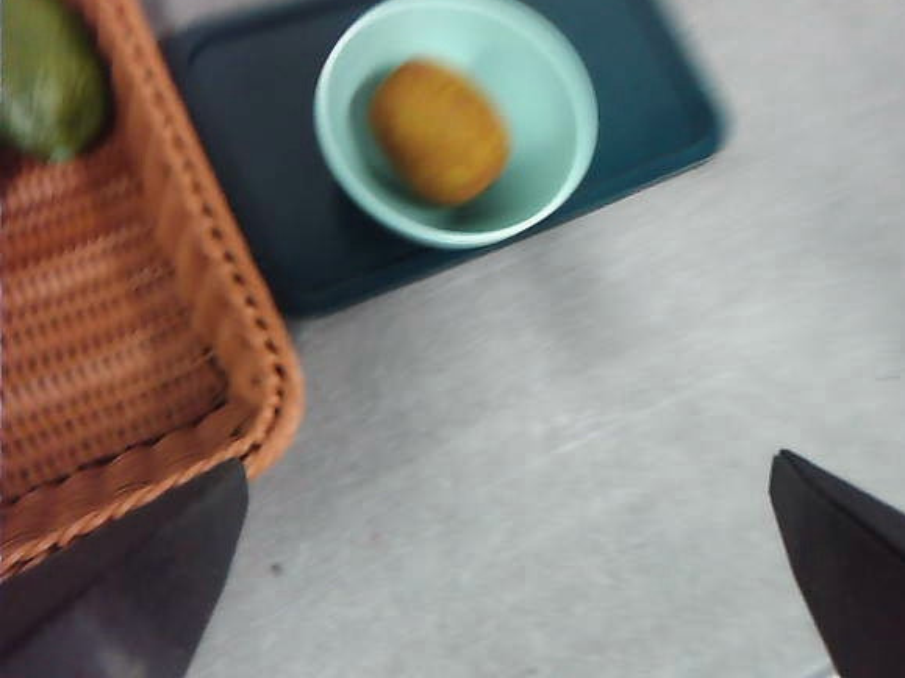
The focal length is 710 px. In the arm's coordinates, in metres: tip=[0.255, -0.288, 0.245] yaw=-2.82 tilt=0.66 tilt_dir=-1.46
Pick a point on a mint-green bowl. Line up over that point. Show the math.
Mint-green bowl: at (477, 30)
Spot straight below the gripper: (440, 500)
Offset right in the picture ≈ 0.010 m
Offset up in the picture ≈ 0.219 m
Picture right, in the arm's axes = (cos(yaw), sin(yaw)) = (cos(-2.82), sin(-2.82)) = (-0.949, -0.316)
Picture up, in the arm's axes = (-sin(yaw), cos(yaw)) = (0.316, -0.949)
Move = offset right × picture right + offset up × picture up = 0.010 × (-0.949, -0.316) + 0.219 × (0.316, -0.949) = (0.060, -0.211) m
New position = tip + move = (0.255, -0.288) + (0.060, -0.211) = (0.315, -0.499) m
Length of the move = √(0.060² + (-0.211)²) = 0.219 m
Lined up to begin with (within 0.02 m)? 0.219 ≥ 0.02, so no
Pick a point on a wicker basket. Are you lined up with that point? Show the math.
Wicker basket: at (150, 369)
Spot straight below the gripper: (440, 500)
Offset right in the picture ≈ -0.130 m
Offset up in the picture ≈ 0.057 m
Picture right, in the arm's axes = (cos(yaw), sin(yaw)) = (cos(-2.82), sin(-2.82)) = (-0.949, -0.316)
Picture up, in the arm's axes = (-sin(yaw), cos(yaw)) = (0.316, -0.949)
Move = offset right × picture right + offset up × picture up = -0.130 × (-0.949, -0.316) + 0.057 × (0.316, -0.949) = (0.141, -0.013) m
New position = tip + move = (0.255, -0.288) + (0.141, -0.013) = (0.396, -0.301) m
Length of the move = √(0.141² + (-0.013)²) = 0.142 m
Lined up (within 0.02 m)? 0.142 ≥ 0.02, so no
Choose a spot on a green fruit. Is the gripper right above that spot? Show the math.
Green fruit: at (53, 83)
Spot straight below the gripper: (440, 500)
Offset right in the picture ≈ -0.163 m
Offset up in the picture ≈ 0.163 m
Picture right, in the arm's axes = (cos(yaw), sin(yaw)) = (cos(-2.82), sin(-2.82)) = (-0.949, -0.316)
Picture up, in the arm's axes = (-sin(yaw), cos(yaw)) = (0.316, -0.949)
Move = offset right × picture right + offset up × picture up = -0.163 × (-0.949, -0.316) + 0.163 × (0.316, -0.949) = (0.206, -0.103) m
New position = tip + move = (0.255, -0.288) + (0.206, -0.103) = (0.461, -0.391) m
Length of the move = √(0.206² + (-0.103)²) = 0.230 m
Lined up (within 0.02 m)? 0.230 ≥ 0.02, so no
